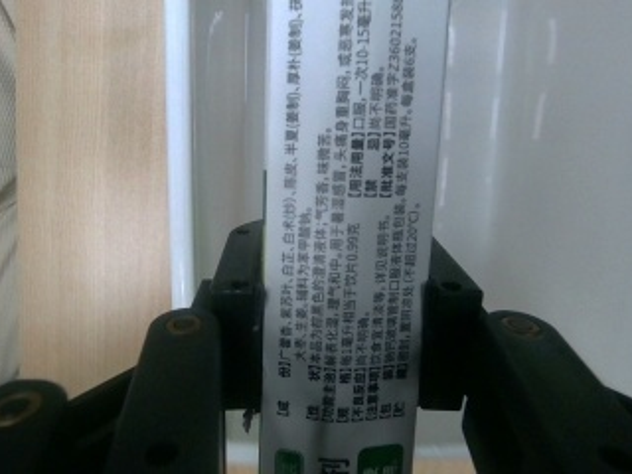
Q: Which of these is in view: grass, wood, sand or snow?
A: Wood
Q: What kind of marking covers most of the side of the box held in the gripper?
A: Text
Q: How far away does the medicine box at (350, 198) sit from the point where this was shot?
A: 0.074 meters
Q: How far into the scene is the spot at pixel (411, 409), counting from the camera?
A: 0.082 meters
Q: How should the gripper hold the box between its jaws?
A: Grip it gently by its sides so it isn't crushed.
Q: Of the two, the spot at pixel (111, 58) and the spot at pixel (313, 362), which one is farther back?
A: the spot at pixel (111, 58)
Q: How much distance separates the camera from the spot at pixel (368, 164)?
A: 0.073 meters
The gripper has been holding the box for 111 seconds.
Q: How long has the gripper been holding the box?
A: 111 seconds
